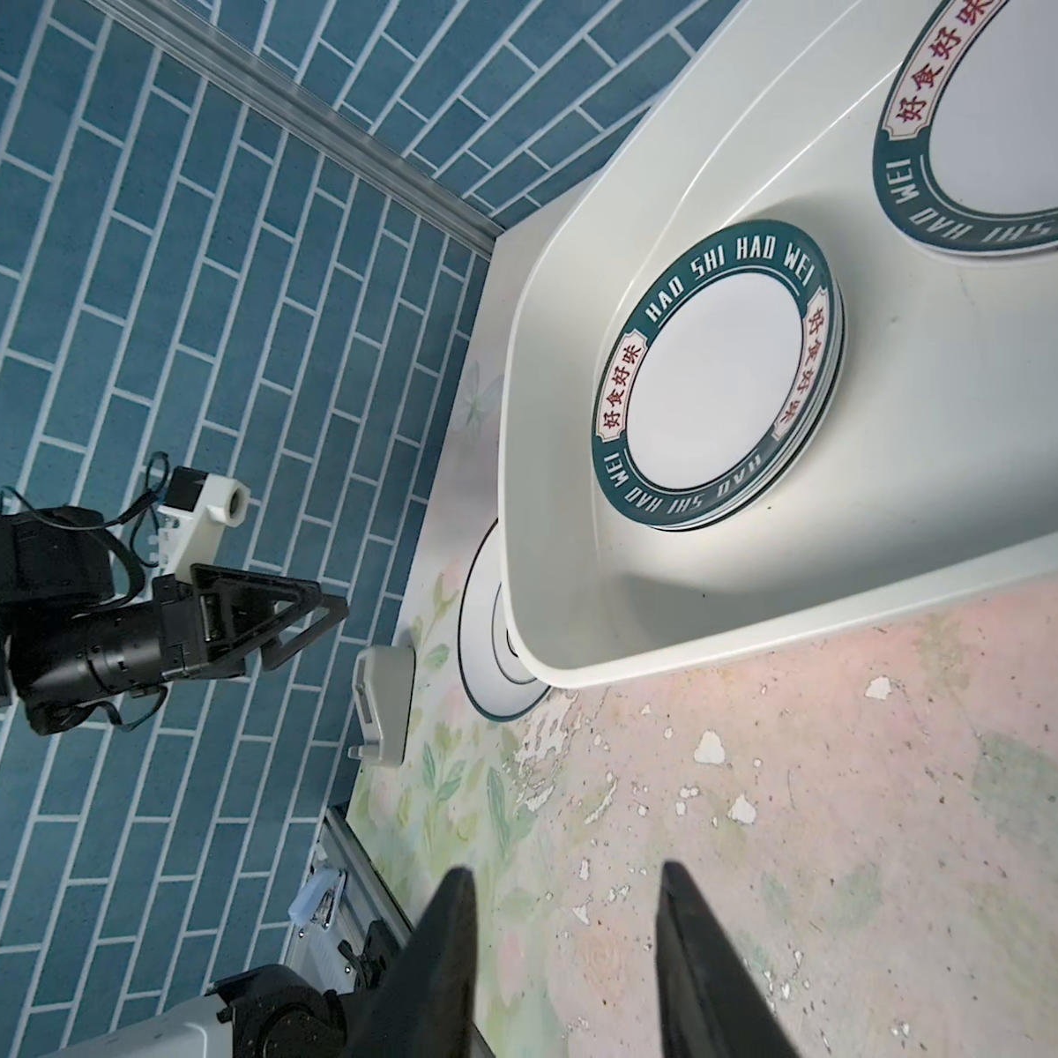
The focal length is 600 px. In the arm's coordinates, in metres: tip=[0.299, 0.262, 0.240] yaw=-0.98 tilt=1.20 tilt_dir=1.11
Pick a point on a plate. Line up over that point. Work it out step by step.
Plate: at (719, 372)
Going straight down, the gripper lands at: (1023, 881)
Error right in the picture ~ -0.067 m
Error up in the picture ~ 0.259 m
Picture right, in the arm's axes = (cos(yaw), sin(yaw)) = (cos(-0.98), sin(-0.98)) = (0.557, -0.830)
Picture up, in the arm's axes = (-sin(yaw), cos(yaw)) = (0.830, 0.557)
Move = error right * picture right + error up * picture up = -0.067 * (0.557, -0.830) + 0.259 * (0.830, 0.557) = (0.178, 0.200) m
Target = tip + move = (0.299, 0.262) + (0.178, 0.200) = (0.477, 0.462) m
Length of the move = sqrt(0.178**2 + 0.200**2) = 0.268 m
Lined up to begin with (within 0.02 m)? 0.268 >= 0.02, so no
